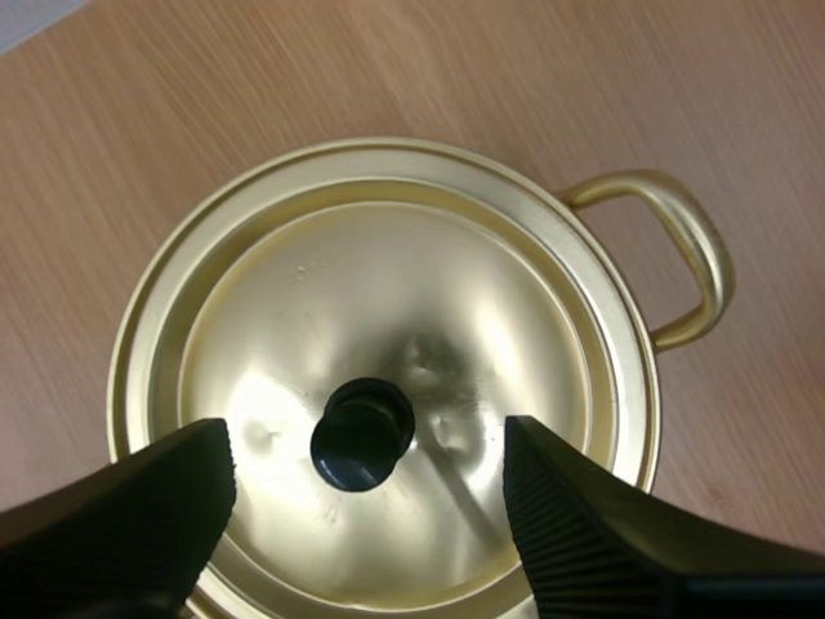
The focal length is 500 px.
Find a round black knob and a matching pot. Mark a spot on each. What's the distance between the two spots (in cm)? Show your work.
Round black knob: at (364, 435), depth ≈ 12.5 cm
Matching pot: at (708, 258), depth ≈ 12.7 cm
Difference across the image ≈ 9.8 cm
Depth difference = 12.7 − 12.5 = 0.2 cm
Distance = √(difference across the image² + depth difference²) = √(9.8² + 0.2²) = 9.8 cm
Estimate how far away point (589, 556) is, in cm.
7.0
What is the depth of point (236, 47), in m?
0.217
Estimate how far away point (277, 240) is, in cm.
15.6
